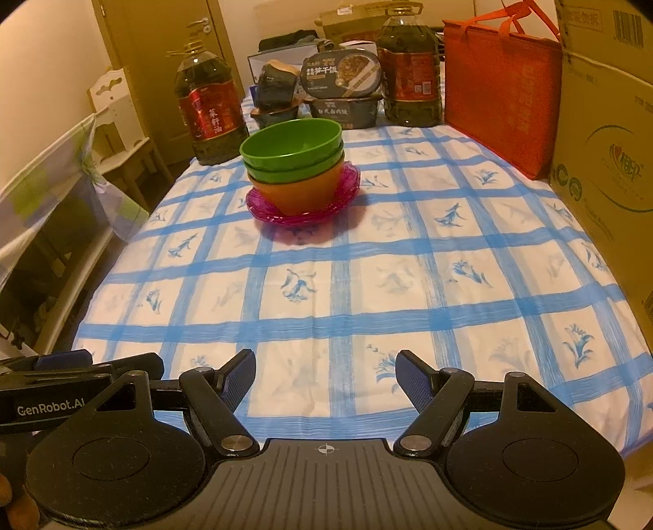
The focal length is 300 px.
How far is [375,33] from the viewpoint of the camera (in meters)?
1.231

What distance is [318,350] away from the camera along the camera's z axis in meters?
0.324

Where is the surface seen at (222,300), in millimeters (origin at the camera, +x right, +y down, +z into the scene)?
(-137, 25, 395)

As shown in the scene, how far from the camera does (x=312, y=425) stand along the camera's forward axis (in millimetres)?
270

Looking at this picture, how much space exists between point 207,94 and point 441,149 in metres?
0.557

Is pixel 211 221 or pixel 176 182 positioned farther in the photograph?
pixel 176 182

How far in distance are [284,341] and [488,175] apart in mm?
473

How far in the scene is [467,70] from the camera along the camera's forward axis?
1.648ft

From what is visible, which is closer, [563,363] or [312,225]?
[563,363]

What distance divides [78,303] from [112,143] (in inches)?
48.88

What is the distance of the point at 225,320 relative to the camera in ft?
1.220

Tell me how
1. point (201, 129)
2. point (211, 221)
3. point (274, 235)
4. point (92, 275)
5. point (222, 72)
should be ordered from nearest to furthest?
point (274, 235), point (211, 221), point (222, 72), point (201, 129), point (92, 275)

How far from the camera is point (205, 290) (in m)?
0.413

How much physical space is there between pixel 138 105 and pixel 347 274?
1894 millimetres

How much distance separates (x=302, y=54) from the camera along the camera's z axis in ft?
2.990

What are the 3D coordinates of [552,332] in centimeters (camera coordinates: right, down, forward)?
(26.2, 5.8, 27.6)

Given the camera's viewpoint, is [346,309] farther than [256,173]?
No

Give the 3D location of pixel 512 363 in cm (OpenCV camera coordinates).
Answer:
(19.6, 8.5, 26.8)

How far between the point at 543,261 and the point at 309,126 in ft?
1.356

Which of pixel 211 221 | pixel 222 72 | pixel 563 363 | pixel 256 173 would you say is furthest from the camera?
pixel 222 72

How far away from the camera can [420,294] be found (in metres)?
0.349

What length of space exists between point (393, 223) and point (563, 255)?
266 millimetres

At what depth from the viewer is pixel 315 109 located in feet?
2.327
